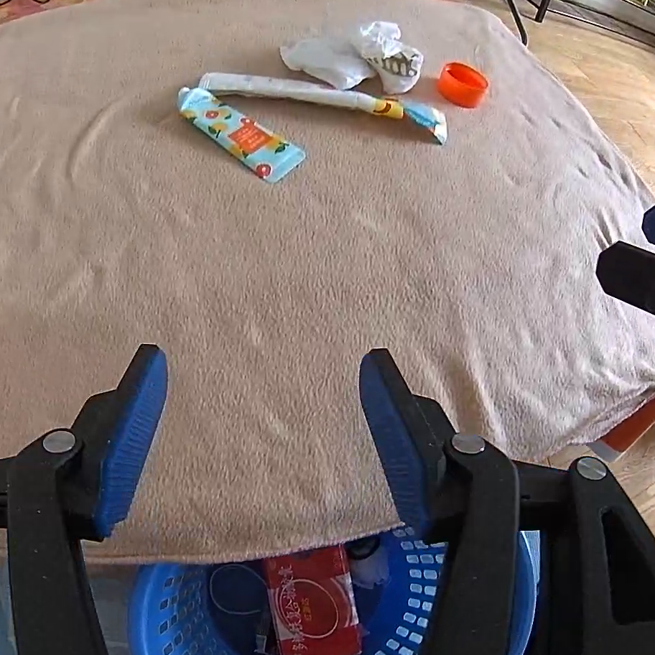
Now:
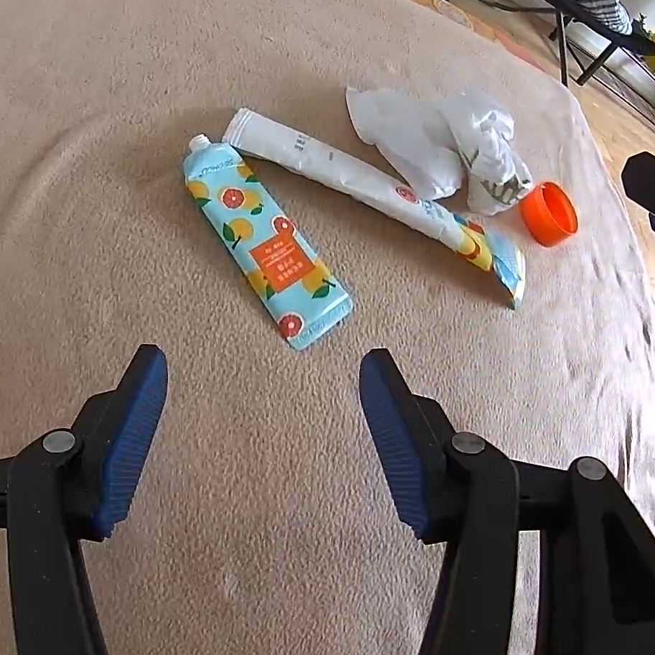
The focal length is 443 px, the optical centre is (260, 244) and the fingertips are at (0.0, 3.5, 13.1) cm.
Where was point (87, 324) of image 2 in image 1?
[134, 195]
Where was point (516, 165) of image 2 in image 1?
[404, 48]
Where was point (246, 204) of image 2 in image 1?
[220, 115]
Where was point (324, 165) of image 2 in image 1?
[265, 85]
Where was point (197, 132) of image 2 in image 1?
[181, 87]
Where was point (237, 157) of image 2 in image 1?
[209, 94]
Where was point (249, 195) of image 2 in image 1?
[222, 111]
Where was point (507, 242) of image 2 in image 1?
[422, 104]
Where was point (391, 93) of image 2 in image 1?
[311, 40]
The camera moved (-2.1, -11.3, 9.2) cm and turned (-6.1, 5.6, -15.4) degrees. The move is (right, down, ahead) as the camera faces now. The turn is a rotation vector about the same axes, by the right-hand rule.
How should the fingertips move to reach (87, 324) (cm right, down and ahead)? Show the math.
In image 1: (134, 195)
Lens distortion: small
Corrected for the turn = (134, 195) rotated by (6.1, -5.6, 15.4) degrees = (108, 105)
Disparity in y = 105 - 324 = -219 px
Pixels from centre = 105 - 244 = -139 px
Depth = (focal length * move down - pixels from centre * move ahead) / disparity = (443 * (-11.3) - (-139) * 9.2) / (-219) = (-5005.9 - (-1278.8)) / (-219) = -3727.1 / (-219) = 17.0 cm
Right of the camera ≈ -7.1 cm
Down from the camera ≈ 3.3 cm
Offset = (right, down, depth) - fingertips = (-7.1, 3.3, 17.0) - (0.0, 3.5, 13.1) = (-7.1, -0.2, 3.9) cm
Between the fingers? no
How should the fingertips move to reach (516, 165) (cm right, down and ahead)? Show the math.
In image 1: (404, 48)
Lens distortion: too large to triangulate
Depth ≈ 22.7 cm
Right of the camera ≈ 15.1 cm
Down from the camera ≈ -4.6 cm
Offset = (right, down, depth) - fingertips = (15.1, -4.6, 22.7) - (0.0, 3.5, 13.1) = (15.1, -8.1, 9.6) cm
Between the fingers? no
